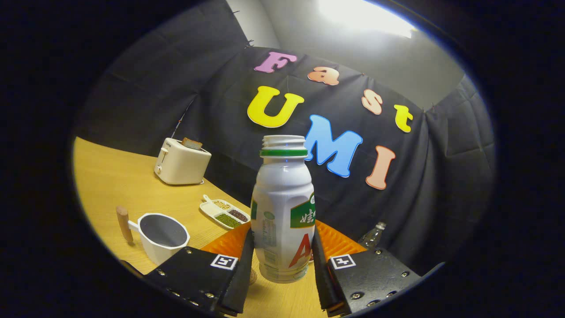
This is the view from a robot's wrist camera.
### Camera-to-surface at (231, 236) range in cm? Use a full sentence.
From the viewpoint of this photo, the surface at (231, 236) is 10.4 centimeters away.

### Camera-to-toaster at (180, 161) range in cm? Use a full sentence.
From the viewpoint of this photo, the toaster at (180, 161) is 47.3 centimeters away.

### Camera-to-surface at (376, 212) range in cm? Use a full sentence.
From the viewpoint of this photo, the surface at (376, 212) is 74.0 centimeters away.

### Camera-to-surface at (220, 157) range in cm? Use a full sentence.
From the viewpoint of this photo, the surface at (220, 157) is 90.8 centimeters away.

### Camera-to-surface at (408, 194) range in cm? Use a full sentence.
From the viewpoint of this photo, the surface at (408, 194) is 65.5 centimeters away.

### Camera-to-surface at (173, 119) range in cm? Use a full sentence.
From the viewpoint of this photo, the surface at (173, 119) is 96.5 centimeters away.

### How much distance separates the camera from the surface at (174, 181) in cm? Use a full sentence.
Relative to the camera, the surface at (174, 181) sits at a depth of 45.9 centimeters.

